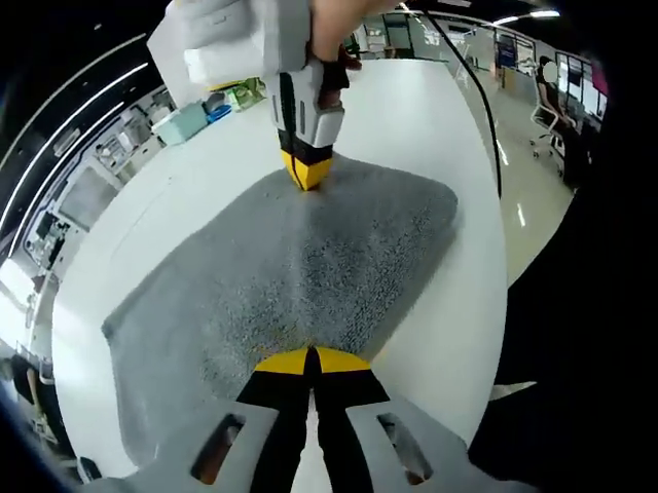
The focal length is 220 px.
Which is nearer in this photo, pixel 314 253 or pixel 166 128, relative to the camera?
pixel 314 253

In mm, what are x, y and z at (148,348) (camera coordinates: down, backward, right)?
(94, -145, -165)

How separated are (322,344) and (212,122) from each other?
35.58 inches

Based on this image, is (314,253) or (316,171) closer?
(314,253)

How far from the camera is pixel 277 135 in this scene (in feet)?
1.162

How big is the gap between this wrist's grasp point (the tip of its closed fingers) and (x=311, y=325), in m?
0.007

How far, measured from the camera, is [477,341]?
101 mm

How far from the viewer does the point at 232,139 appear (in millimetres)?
425

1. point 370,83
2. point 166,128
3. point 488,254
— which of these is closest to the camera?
point 488,254

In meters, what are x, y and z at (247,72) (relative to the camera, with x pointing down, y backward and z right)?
(-0.097, -0.084, -0.040)

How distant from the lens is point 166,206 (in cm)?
31.8

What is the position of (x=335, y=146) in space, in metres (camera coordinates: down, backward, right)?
(-0.141, -0.272, 0.021)

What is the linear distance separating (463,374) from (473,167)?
215 millimetres

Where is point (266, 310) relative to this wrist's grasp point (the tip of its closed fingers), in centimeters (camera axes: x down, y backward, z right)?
(-1.0, -1.6, -3.3)

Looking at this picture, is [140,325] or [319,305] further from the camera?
[140,325]

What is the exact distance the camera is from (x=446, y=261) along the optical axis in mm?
139

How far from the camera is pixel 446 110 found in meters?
0.301

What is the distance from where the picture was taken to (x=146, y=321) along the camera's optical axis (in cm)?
16.4

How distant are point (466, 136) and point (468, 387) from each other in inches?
12.47

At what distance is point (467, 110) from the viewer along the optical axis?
11.69 inches

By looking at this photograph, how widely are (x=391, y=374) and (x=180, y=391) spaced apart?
156 millimetres

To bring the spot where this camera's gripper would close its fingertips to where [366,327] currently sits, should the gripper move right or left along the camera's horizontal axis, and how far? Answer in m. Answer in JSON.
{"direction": "right", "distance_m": 0.030}

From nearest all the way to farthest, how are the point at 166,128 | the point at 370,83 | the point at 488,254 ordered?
1. the point at 488,254
2. the point at 370,83
3. the point at 166,128

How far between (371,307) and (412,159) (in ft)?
0.601

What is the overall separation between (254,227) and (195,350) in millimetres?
118

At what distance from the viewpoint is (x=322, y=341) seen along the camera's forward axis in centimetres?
12.0

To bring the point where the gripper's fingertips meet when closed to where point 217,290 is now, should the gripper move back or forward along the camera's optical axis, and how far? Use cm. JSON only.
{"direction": "forward", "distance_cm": 3.7}
